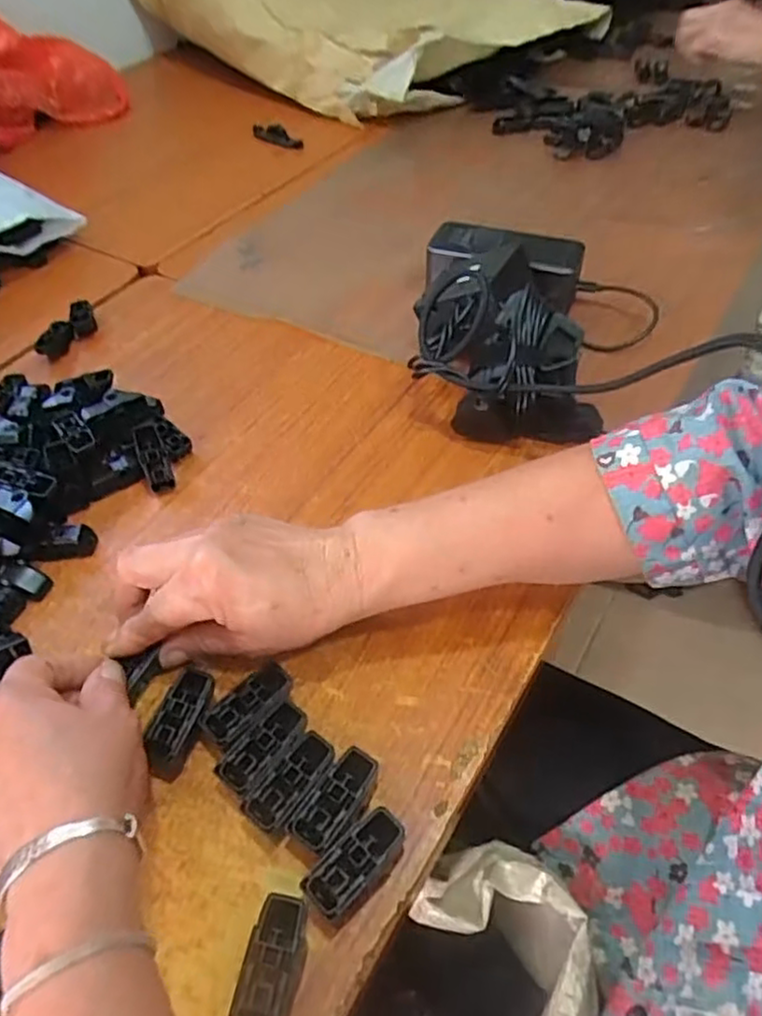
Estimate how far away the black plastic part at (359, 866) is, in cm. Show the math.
Edge pixels: (314, 907), (400, 822)
Actual size ~ 5.5 cm
Size in the image = sqrt((400 - 314)**2 + (907 - 822)**2) = 121 px
Focal length ~ 680 px
Distance = focal length * actual size / size in the image = 680 * 5.5 / 121 = 30.9 cm
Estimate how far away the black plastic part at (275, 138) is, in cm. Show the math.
Edge pixels: (252, 128), (304, 144)
Actual size ~ 7.1 cm
Size in the image = sqrt((304 - 252)**2 + (144 - 128)**2) = 54 px
Distance = focal length * actual size / size in the image = 680 * 7.1 / 54 = 89.4 cm
